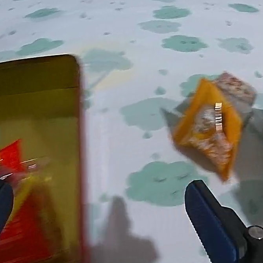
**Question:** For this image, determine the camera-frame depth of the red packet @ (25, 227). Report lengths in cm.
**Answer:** approximately 14 cm

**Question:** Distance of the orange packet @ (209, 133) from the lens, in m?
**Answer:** approximately 0.19 m

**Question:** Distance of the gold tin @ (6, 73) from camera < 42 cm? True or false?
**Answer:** true

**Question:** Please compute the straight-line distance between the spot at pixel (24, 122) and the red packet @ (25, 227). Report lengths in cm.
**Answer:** approximately 13 cm

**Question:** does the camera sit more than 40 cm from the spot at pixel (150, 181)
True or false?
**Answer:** false

